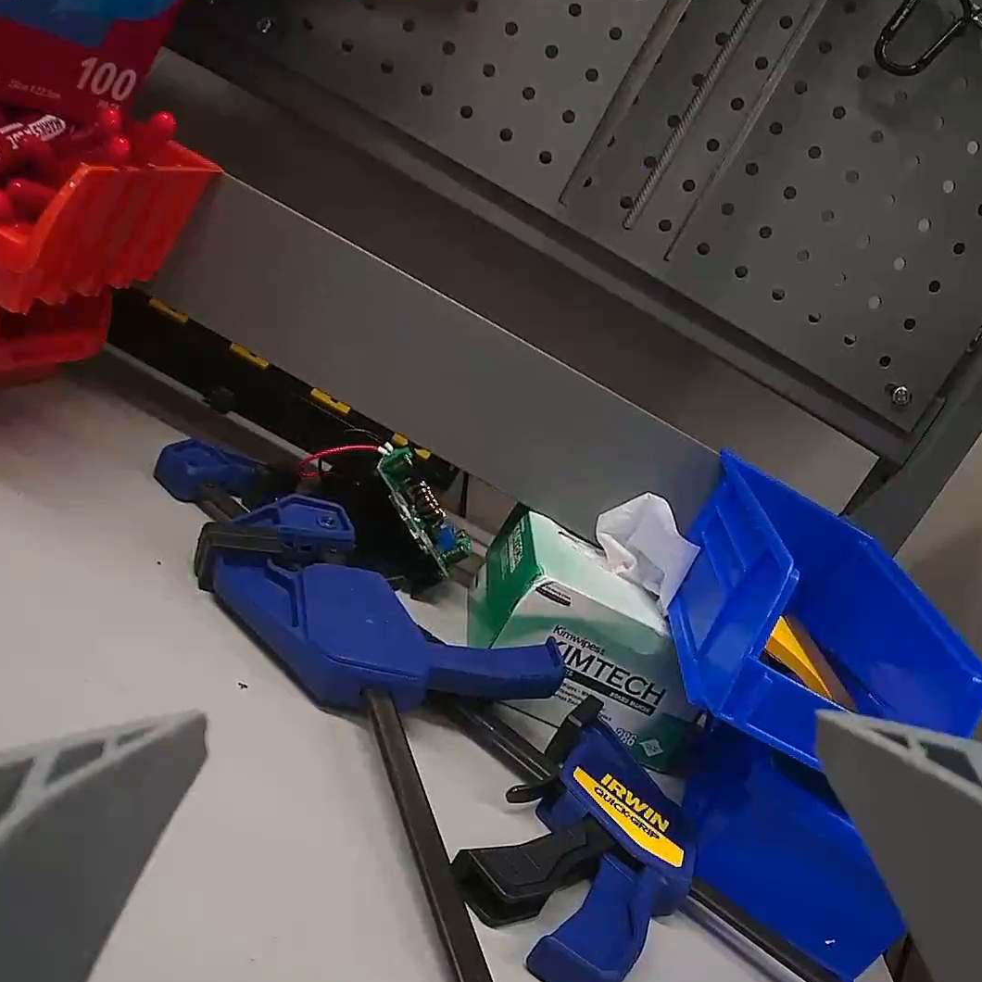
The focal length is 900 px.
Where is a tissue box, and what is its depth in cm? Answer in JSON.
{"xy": [541, 589], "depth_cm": 44.5}
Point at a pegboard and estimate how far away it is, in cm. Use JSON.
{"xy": [854, 251], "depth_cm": 50.0}
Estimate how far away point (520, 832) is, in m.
0.372
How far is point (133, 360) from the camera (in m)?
0.615
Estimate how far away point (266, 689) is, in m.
0.373
